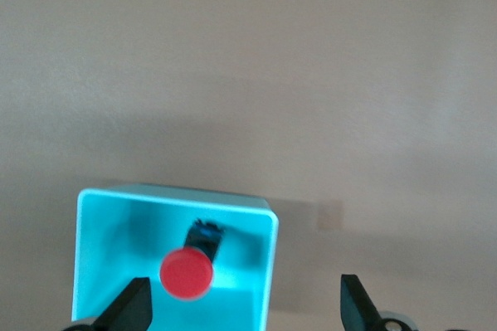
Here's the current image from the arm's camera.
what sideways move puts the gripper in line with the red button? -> Left by 1.8 inches
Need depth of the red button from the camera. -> 8.8 inches
